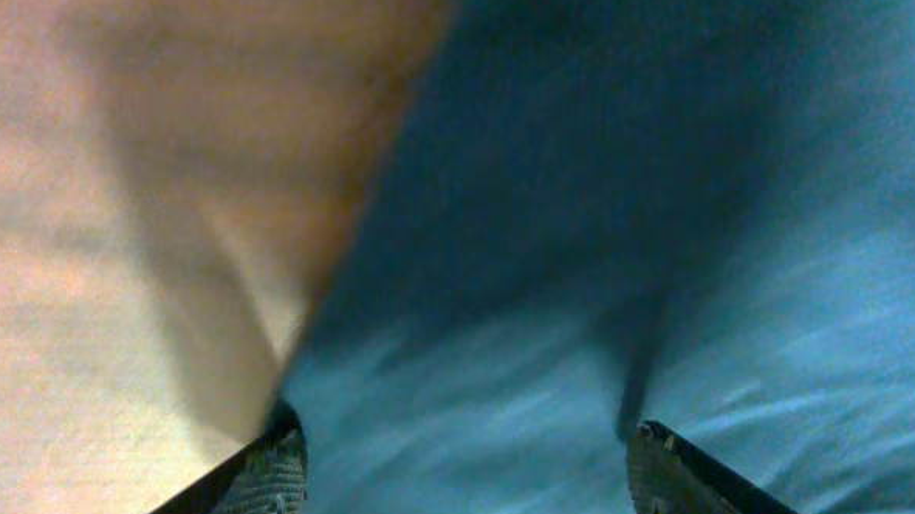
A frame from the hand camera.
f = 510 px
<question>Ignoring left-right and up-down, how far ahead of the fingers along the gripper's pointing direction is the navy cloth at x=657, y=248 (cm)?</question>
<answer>1.0 cm</answer>
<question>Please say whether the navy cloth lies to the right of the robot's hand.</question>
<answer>yes</answer>
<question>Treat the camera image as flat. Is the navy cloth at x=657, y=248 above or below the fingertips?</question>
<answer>above</answer>
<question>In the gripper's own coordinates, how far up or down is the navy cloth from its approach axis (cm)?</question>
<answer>up by 3.7 cm</answer>
